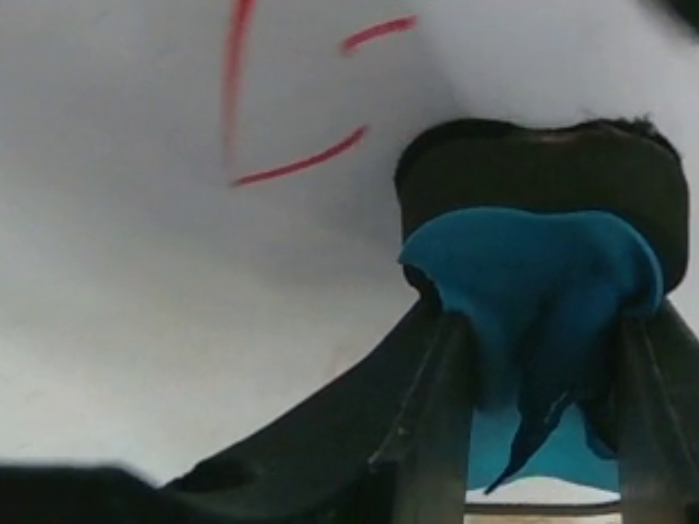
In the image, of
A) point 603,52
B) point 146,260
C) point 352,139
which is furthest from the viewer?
point 146,260

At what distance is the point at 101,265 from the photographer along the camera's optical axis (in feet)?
0.558

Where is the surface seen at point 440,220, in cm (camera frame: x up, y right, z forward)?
(0.5, 1.1, 11.4)

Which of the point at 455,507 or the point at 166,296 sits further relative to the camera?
the point at 166,296

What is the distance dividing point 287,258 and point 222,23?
5.2 cm

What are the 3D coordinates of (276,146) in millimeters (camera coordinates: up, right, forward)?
(16, -9, 133)

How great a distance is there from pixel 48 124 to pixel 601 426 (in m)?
0.086

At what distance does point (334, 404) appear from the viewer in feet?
0.315

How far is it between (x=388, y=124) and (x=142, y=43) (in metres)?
0.031

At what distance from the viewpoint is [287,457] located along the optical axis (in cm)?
8.2

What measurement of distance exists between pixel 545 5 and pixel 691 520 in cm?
6.4

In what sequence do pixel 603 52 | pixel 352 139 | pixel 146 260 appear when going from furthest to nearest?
1. pixel 146 260
2. pixel 352 139
3. pixel 603 52

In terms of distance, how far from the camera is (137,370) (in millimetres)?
198

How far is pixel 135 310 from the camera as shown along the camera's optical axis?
0.180 m

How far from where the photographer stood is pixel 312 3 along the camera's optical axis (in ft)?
0.355

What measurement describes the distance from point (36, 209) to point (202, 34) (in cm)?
5.6

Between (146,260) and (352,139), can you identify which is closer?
(352,139)

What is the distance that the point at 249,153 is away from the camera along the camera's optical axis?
5.35 inches

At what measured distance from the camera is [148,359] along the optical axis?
0.638ft

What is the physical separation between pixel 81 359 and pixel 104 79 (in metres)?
0.078

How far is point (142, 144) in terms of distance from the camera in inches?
5.58

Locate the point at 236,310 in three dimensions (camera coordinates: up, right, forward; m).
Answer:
(-0.008, -0.018, 0.175)

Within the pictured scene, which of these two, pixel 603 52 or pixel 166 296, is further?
pixel 166 296
